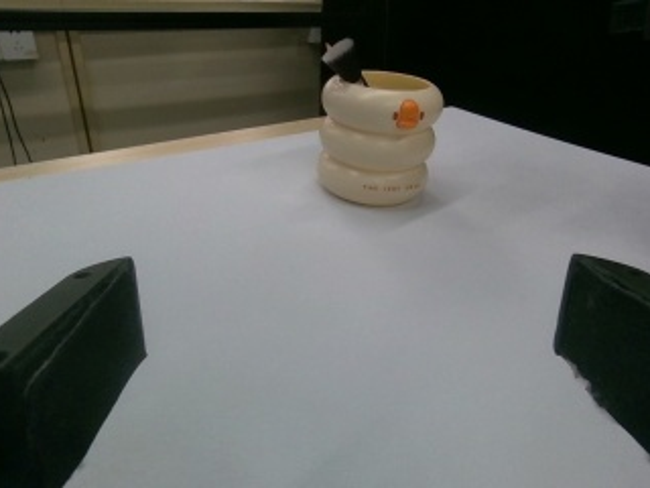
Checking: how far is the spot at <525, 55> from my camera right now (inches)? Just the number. 42.6
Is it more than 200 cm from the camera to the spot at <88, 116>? No
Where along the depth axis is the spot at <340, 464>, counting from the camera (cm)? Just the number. 18.4
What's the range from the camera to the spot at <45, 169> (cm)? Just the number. 45.5
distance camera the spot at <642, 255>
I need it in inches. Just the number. 14.1
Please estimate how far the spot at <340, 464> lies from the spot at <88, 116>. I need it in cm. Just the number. 152.9
